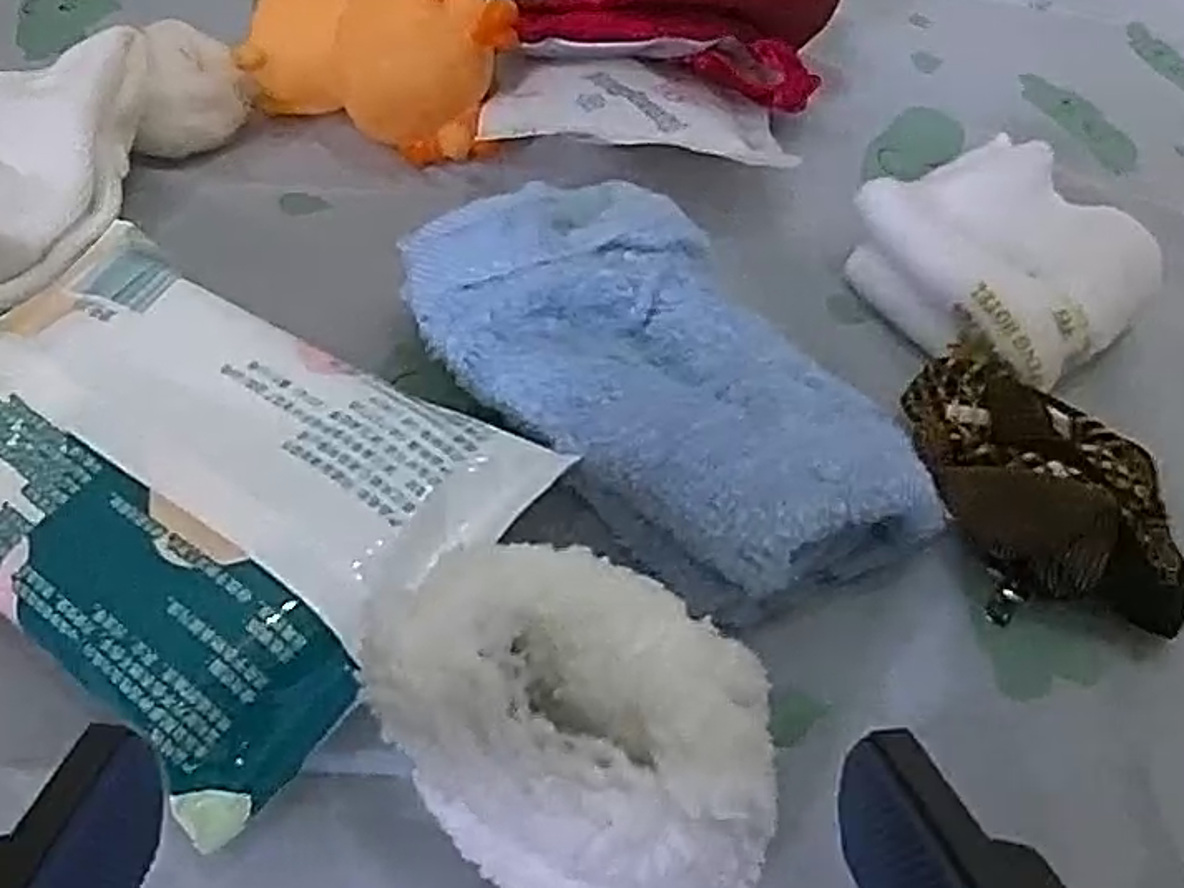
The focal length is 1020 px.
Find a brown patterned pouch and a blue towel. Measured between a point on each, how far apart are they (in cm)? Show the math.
Brown patterned pouch: pixel (1056, 493), depth ≈ 17.1 cm
Blue towel: pixel (666, 394), depth ≈ 18.0 cm
Gap across the image ≈ 7.8 cm
Depth gap = 18.0 − 17.1 = 0.9 cm
Distance = √(gap across the image² + depth gap²) = √(7.8² + 0.9²) = 7.9 cm
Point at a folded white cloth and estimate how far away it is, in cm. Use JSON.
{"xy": [1007, 269], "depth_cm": 22.0}
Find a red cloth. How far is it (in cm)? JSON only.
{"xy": [683, 12], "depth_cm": 27.4}
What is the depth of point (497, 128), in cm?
25.0
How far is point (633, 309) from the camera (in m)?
0.198
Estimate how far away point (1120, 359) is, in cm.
21.8
